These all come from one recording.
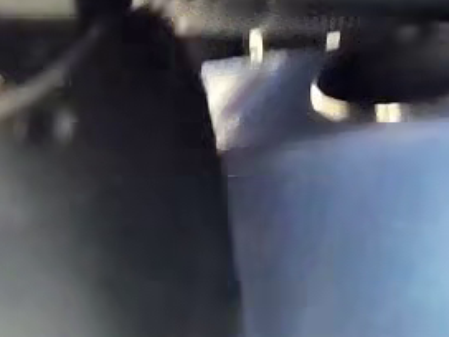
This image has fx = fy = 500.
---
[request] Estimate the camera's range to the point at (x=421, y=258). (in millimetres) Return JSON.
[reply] {"value_mm": 65}
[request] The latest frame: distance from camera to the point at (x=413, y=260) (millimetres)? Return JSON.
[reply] {"value_mm": 66}
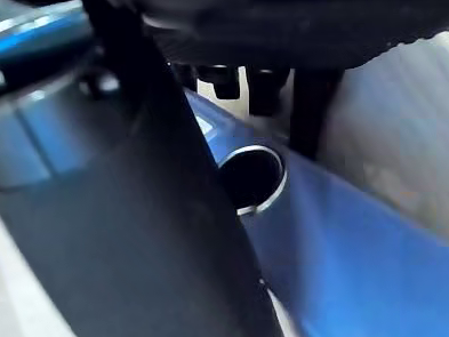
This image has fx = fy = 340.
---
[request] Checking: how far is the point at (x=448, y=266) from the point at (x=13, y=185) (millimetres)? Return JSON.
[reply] {"value_mm": 93}
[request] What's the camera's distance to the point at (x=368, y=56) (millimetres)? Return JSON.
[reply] {"value_mm": 76}
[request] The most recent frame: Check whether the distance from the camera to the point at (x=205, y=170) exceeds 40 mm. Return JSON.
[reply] {"value": true}
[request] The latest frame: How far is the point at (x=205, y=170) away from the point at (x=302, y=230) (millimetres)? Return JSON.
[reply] {"value_mm": 45}
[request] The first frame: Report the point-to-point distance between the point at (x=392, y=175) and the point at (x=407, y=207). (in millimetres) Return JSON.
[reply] {"value_mm": 5}
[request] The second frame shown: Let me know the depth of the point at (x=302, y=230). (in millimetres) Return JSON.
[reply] {"value_mm": 102}
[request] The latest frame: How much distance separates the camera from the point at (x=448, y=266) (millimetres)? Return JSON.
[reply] {"value_mm": 82}
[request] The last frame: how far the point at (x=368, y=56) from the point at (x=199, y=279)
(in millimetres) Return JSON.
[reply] {"value_mm": 61}
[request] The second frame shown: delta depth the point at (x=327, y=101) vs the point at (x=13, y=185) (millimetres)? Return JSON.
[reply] {"value_mm": 84}
